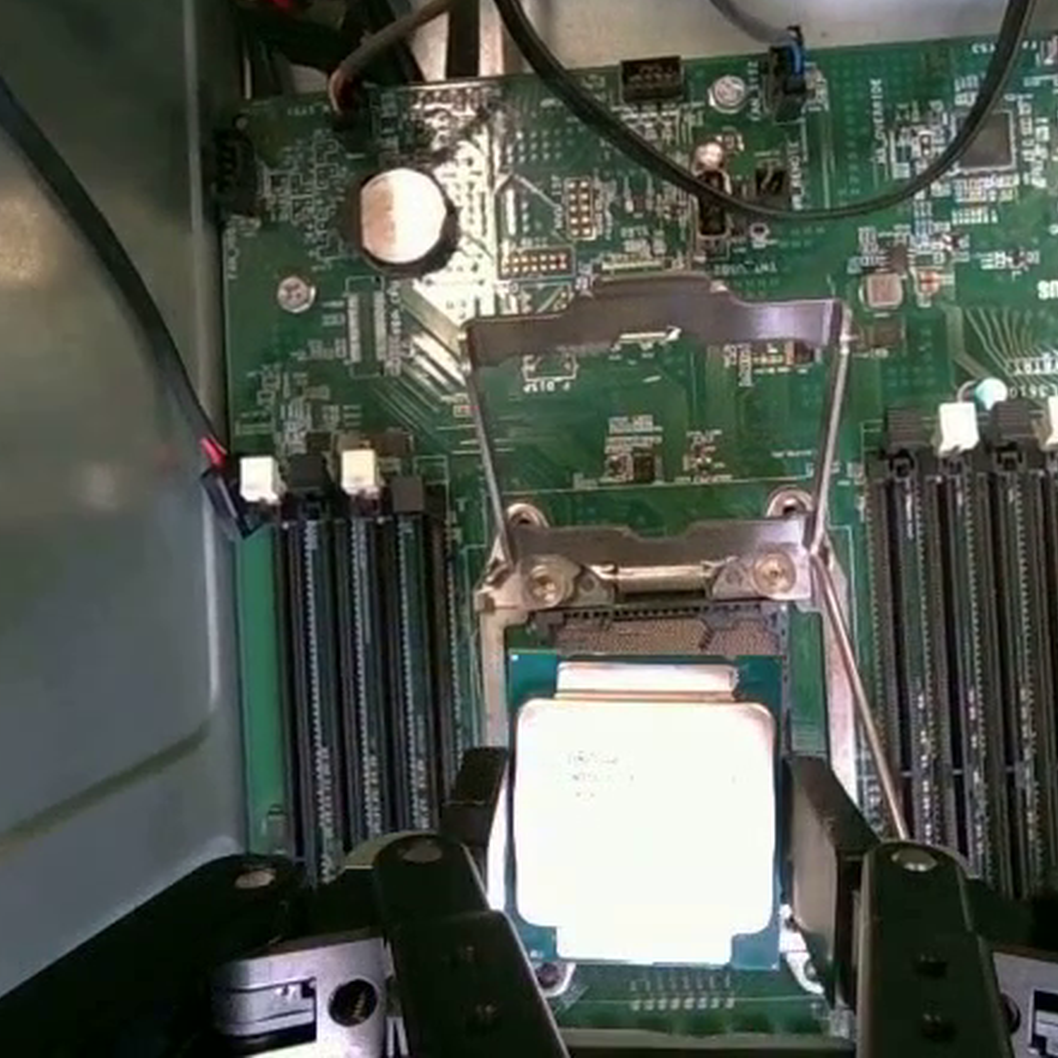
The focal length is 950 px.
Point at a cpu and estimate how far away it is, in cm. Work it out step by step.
Pixel: (641, 831)
Opposite edges: (634, 962), (641, 660)
Size in the image = sqrt((641 - 634)**2 + (962 - 660)**2) = 302 px
Actual size ~ 4.4 cm
Depth = focal length * actual size / size in the image = 950 * 4.4 / 302 = 13.8 cm
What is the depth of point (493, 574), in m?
0.20
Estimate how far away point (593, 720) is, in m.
0.14
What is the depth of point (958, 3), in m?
0.21
